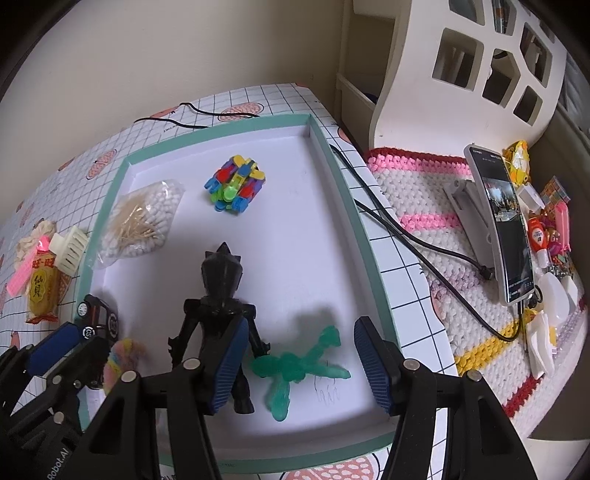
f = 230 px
Estimate depth: the surface at x=457, y=282. (in millimeters) Digits only. 169
Distance from the surface at x=457, y=282 to the surface at x=443, y=219 (millimeters)? Digits only. 73
Which of the two, the surface at x=443, y=219 or the surface at x=256, y=71, is further from the camera? surface at x=256, y=71
how far away is the surface at x=222, y=267 from the surface at x=169, y=280
(in millimeters) Digits only. 62
In terms of depth, which comes first from the camera: the surface at x=399, y=151 or the surface at x=222, y=267? surface at x=222, y=267
